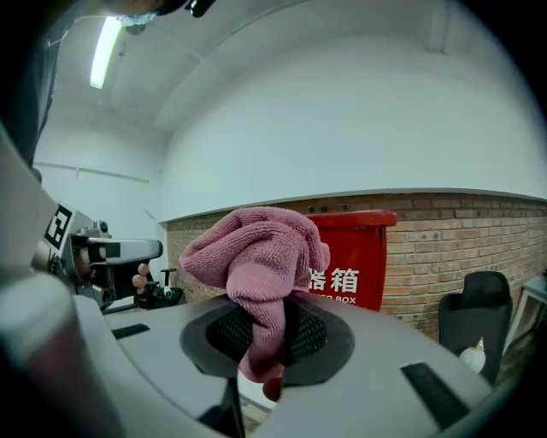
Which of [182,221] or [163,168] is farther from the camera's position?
[163,168]

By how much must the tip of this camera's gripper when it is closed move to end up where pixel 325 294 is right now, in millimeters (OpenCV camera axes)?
(107, 79, 110)

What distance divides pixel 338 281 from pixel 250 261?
0.651 feet

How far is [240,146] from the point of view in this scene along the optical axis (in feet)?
2.957

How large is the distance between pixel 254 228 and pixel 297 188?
65.1 cm

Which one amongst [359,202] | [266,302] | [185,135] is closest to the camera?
[266,302]

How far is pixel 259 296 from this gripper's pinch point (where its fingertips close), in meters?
0.036

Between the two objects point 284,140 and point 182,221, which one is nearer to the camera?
point 284,140

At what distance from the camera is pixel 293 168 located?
0.698 metres

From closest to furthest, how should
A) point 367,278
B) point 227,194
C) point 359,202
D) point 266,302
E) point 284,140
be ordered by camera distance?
point 266,302 → point 367,278 → point 359,202 → point 284,140 → point 227,194

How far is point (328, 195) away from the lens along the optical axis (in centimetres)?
62.1

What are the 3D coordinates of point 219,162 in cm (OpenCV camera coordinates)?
(-45.3, -52.7, 101.0)

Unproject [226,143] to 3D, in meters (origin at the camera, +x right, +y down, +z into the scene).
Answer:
(-0.389, -0.700, 0.982)

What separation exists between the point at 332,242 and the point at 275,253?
0.171 meters

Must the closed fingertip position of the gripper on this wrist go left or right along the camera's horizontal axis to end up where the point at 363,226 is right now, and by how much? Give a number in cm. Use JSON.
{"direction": "right", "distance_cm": 15.9}

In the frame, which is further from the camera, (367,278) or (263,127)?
(263,127)

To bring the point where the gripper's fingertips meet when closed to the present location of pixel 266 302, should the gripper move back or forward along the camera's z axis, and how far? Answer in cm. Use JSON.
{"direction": "back", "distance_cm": 3.2}

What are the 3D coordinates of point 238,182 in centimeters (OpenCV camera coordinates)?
(-23.7, -29.8, 88.9)

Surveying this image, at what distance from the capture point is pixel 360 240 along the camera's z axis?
0.193 metres

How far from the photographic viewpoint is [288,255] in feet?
0.271

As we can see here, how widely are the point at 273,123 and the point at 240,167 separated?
0.388m

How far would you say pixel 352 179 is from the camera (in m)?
0.549

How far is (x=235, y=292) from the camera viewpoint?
2.87 inches

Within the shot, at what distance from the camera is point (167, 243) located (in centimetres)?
182.4

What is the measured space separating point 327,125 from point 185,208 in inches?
57.31

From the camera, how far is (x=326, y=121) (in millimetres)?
604

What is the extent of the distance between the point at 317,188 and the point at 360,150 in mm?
298
